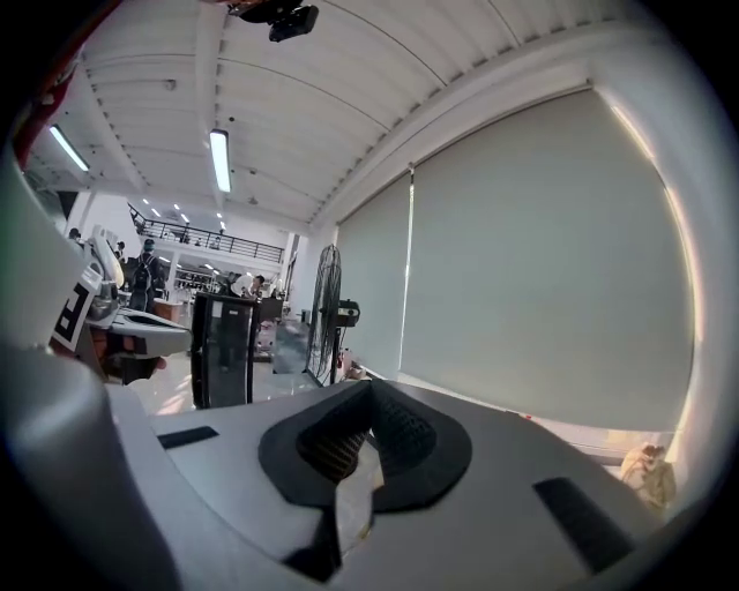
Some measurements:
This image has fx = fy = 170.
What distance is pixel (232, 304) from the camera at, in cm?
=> About 107.9 cm.
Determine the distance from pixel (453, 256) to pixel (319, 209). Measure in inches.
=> Somewhere around 113.4 in.
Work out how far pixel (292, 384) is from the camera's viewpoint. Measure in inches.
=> 81.7 in.
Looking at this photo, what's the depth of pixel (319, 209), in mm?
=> Approximately 3094 mm.
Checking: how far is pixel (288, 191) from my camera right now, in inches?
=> It's roughly 100.0 in from the lens.
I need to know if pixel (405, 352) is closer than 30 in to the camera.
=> no
